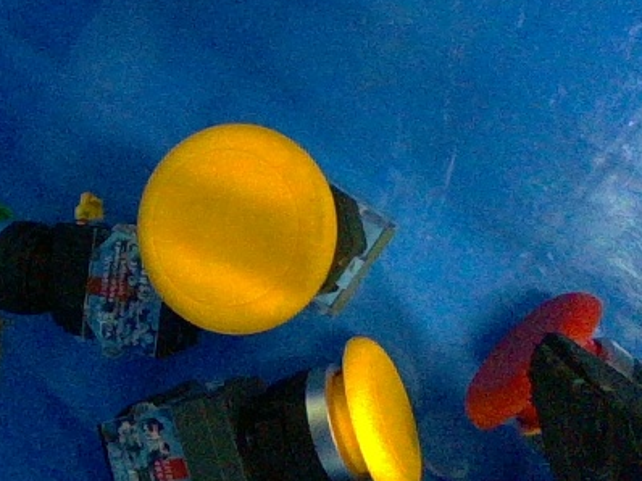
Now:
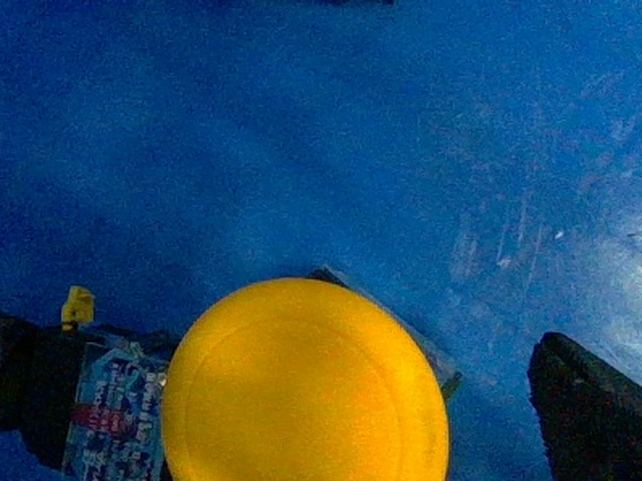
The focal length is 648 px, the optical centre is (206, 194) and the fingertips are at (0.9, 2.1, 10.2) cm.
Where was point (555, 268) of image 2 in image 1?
[475, 138]
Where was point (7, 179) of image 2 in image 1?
[27, 120]
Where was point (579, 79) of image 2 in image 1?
out of view
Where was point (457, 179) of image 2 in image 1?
[391, 75]
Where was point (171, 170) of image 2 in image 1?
[160, 95]
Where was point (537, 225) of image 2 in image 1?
[459, 104]
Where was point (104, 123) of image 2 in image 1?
[103, 63]
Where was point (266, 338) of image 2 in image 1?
[205, 166]
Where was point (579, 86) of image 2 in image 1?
out of view
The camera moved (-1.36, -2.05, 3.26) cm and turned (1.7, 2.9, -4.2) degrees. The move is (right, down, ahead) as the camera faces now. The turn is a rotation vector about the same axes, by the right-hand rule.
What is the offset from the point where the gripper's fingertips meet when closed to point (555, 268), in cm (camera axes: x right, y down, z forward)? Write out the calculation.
Same point in image 1: (475, 138)
Lens distortion: small
Without the rotation = (475, 138) rotated by (-1.7, -2.9, 4.2) degrees = (440, 176)
Disparity in x = 440 − 555 = -115 px
Pixels from centre = 440 − 206 = 234 px
Depth = (focal length × move right − pixels from centre × move ahead) ÷ disparity = (648 × (-1.36) − 234 × 3.26) ÷ (-115) = (-881.28 − 762.84) ÷ (-115) = -1644.12 ÷ (-115) = 14.3 cm
Right of the camera = (x − centre x) × depth ÷ focal length = (555 − 206) × 14.3 ÷ 648 = 7.7 cm
Down from the camera = (y − centre y) × depth ÷ focal length = (268 − 194) × 14.3 ÷ 648 = 1.6 cm
Offset = (right, down, depth) − fingertips = (7.7, 1.6, 14.3) − (0.9, 2.1, 10.2) = (6.8, -0.5, 4.1) cm
Between the fingers? no
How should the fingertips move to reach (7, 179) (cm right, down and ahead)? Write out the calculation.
Same point in image 1: (27, 120)
Lens distortion: small
Without the rotation = (27, 120) rotated by (-1.7, -2.9, 4.2) degrees = (-3, 124)
Disparity in y = 124 − 179 = -55 px
Pixels from centre = 124 − 194 = -70 px
Depth = (focal length × move down − pixels from centre × move ahead) ÷ disparity = (648 × (-2.05) − (-70) × 3.26) ÷ (-55) = (-1328.4 − (-228.2)) ÷ (-55) = -1100.2 ÷ (-55) = 20.0 cm
Right of the camera = (x − centre x) × depth ÷ focal length = (7 − 206) × 20.0 ÷ 648 = -6.1 cm
Down from the camera = (y − centre y) × depth ÷ focal length = (179 − 194) × 20.0 ÷ 648 = -0.5 cm
Offset = (right, down, depth) − fingertips = (-6.1, -0.5, 20.0) − (0.9, 2.1, 10.2) = (-7.0, -2.6, 9.8) cm
Between the fingers? no
